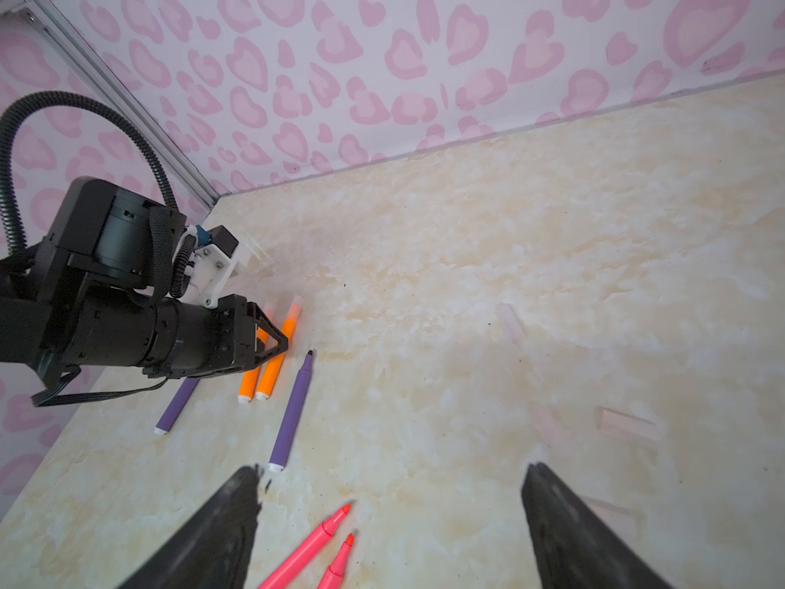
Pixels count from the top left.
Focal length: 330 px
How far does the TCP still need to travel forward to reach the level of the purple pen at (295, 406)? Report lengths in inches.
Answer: 8.2 in.
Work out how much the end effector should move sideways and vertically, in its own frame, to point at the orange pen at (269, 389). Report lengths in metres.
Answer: Left by 0.137 m, then down by 0.178 m.
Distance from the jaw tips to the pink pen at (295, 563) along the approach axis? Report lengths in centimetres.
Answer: 8.8 cm.
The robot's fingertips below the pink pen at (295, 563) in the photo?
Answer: No.
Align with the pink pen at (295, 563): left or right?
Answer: Left.
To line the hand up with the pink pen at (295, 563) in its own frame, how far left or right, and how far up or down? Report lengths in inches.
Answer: Left by 2.9 in, then down by 8.5 in.
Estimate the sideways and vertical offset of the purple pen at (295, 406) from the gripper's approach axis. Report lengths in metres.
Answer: Left by 0.098 m, then down by 0.173 m.
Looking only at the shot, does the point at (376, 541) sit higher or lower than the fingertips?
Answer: Lower.
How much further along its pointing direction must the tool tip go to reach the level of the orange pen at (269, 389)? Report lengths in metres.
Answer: 0.239 m.
